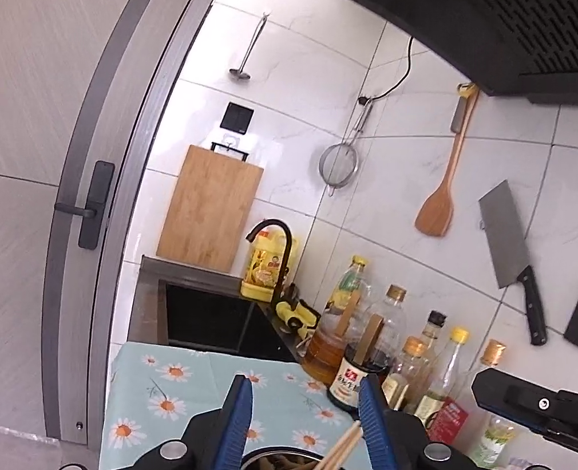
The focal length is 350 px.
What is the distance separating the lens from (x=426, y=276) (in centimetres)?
69.4

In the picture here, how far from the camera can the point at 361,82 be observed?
1.19 m

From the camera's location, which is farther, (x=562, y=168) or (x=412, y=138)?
(x=412, y=138)

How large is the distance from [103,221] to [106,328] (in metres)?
0.38

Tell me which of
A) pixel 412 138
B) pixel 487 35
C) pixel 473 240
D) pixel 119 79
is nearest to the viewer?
pixel 487 35

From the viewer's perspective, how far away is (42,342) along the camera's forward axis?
3.332ft

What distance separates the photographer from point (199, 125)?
1.06 m

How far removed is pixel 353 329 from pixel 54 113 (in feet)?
3.58

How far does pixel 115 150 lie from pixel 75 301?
519 millimetres

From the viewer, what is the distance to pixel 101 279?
1059mm

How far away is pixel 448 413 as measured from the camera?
467mm

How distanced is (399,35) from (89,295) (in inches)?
54.30

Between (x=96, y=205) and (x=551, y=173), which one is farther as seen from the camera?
(x=96, y=205)

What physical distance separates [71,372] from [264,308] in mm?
789

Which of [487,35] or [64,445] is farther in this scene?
[64,445]

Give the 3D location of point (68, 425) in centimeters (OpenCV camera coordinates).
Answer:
(-93.3, 72.9, 109.7)

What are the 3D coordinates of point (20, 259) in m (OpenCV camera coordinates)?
(-0.911, 0.034, 0.946)

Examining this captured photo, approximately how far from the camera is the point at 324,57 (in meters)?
1.14

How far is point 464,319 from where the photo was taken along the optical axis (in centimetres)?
57.2

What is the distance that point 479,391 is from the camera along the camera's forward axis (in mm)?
144

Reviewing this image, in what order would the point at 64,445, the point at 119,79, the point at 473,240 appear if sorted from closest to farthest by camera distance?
the point at 473,240 < the point at 119,79 < the point at 64,445

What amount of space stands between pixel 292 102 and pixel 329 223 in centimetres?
43.0

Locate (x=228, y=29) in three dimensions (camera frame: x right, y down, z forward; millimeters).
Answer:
(-202, -686, 1016)
